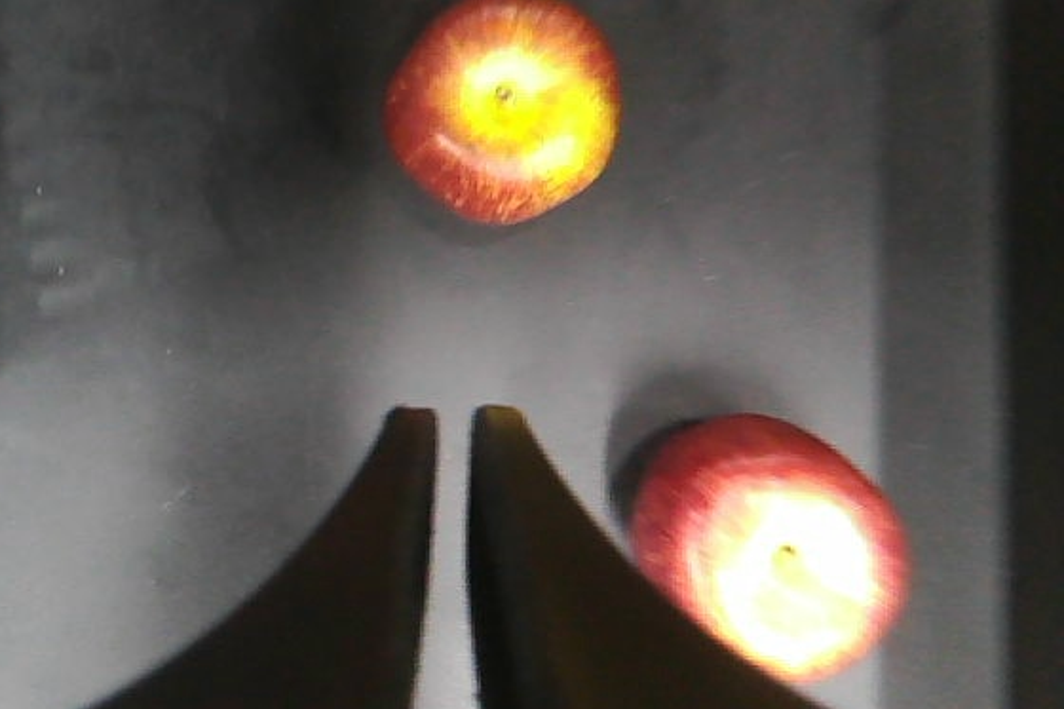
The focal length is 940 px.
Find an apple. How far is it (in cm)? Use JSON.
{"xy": [504, 95], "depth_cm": 29.2}
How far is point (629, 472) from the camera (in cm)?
35.5
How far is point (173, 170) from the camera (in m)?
0.367
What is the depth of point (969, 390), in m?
0.359
